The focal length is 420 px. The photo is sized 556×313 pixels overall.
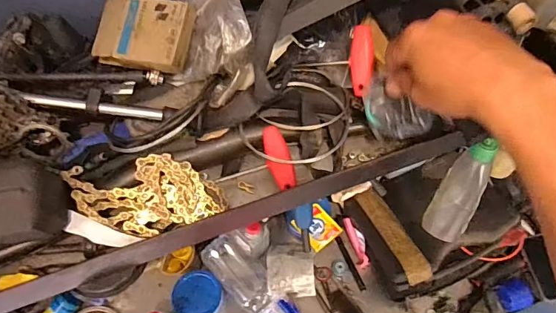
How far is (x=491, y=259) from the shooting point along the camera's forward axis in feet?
3.014

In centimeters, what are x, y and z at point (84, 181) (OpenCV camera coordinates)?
(-18.9, 2.4, 41.9)

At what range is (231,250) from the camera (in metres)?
0.935

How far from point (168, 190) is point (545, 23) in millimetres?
431

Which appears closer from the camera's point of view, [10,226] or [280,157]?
[10,226]

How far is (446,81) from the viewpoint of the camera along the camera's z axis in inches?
12.42

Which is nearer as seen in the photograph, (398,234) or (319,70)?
(319,70)

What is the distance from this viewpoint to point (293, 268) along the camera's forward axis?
934 millimetres

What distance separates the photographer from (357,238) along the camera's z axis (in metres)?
0.968

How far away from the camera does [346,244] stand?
0.987m

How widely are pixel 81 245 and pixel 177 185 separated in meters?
0.107

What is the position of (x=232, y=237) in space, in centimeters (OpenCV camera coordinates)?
(-10.4, 18.6, 96.0)

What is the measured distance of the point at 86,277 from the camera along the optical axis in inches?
15.77

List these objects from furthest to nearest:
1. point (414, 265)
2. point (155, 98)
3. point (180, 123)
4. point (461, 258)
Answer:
point (461, 258), point (414, 265), point (155, 98), point (180, 123)

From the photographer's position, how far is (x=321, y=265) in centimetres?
99.5

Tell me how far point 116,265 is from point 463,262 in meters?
0.766

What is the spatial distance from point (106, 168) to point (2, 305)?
15.0 cm

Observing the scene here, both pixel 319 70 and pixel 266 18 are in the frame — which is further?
pixel 319 70

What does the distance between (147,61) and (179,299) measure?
1.973 feet

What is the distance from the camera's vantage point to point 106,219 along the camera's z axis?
40.8 cm

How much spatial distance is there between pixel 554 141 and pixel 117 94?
16.21 inches

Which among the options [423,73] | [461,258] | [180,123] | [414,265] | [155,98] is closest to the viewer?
[423,73]

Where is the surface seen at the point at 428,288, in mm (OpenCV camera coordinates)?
(338, 296, 917)
